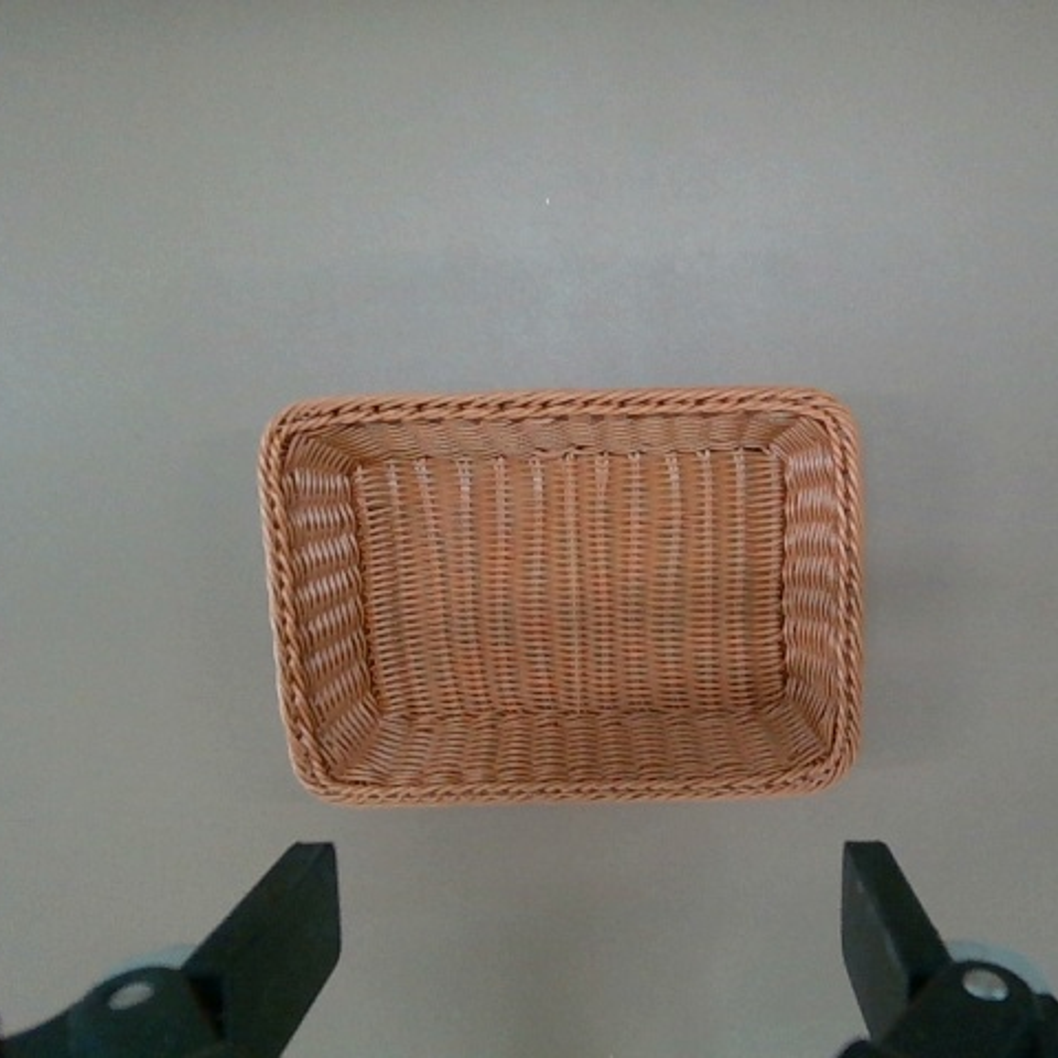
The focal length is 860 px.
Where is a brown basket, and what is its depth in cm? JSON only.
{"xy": [547, 596], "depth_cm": 55.0}
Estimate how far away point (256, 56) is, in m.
0.499
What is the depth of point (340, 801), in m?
0.513
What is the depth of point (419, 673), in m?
0.556
